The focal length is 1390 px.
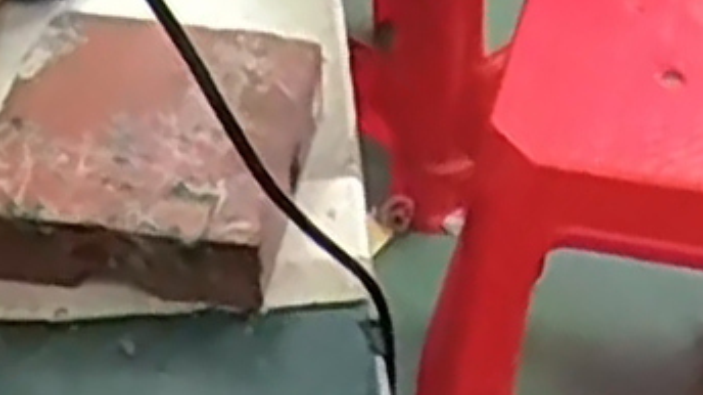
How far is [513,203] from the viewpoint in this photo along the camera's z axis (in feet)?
3.720

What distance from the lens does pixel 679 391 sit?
1626 millimetres

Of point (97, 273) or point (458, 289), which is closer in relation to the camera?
point (97, 273)

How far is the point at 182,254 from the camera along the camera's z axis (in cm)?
57.1

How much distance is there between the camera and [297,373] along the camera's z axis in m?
0.560

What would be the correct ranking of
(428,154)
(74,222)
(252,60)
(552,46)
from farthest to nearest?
(428,154), (552,46), (252,60), (74,222)

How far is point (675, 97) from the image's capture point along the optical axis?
114.9 centimetres

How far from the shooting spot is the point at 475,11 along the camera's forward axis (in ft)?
5.233

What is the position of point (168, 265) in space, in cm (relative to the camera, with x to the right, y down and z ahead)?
(-7.4, 2.8, 57.6)

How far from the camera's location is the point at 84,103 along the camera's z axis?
2.083ft

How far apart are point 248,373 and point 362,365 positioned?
47mm

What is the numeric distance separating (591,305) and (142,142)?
1.039 meters

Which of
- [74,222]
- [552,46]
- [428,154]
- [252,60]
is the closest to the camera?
[74,222]

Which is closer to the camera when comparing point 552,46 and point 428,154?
point 552,46

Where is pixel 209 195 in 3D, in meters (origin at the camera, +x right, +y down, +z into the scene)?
(-0.058, -0.001, 0.582)

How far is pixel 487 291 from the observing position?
1206mm

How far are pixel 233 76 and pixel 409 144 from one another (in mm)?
1039

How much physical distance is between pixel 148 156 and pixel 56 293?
0.227ft

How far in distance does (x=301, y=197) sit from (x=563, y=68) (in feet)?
1.808

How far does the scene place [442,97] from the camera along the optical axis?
163.6 centimetres

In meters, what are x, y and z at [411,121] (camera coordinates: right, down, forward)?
(0.072, -0.090, 1.653)

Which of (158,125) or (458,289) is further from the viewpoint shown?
(458,289)

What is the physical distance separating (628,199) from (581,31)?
186 millimetres
